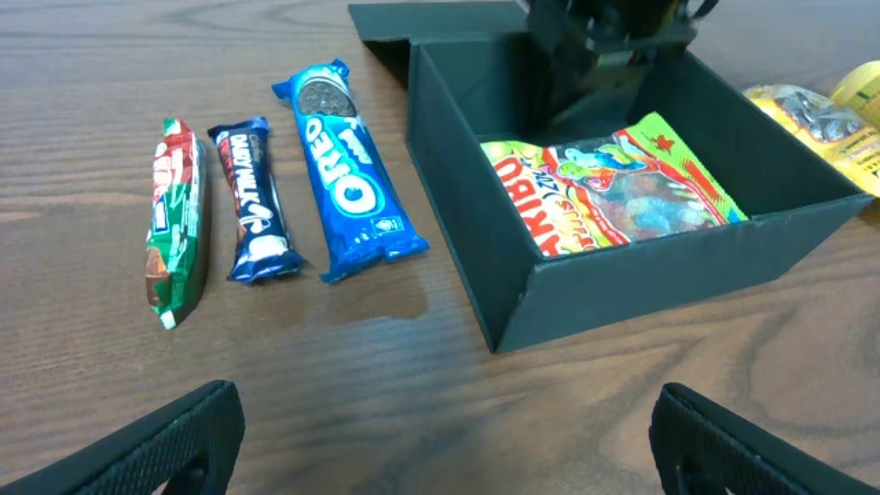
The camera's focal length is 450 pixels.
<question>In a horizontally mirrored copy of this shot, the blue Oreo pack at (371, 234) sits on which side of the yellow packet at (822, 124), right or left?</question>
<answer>right</answer>
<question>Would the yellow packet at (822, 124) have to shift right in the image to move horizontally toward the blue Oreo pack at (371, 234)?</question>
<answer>no</answer>
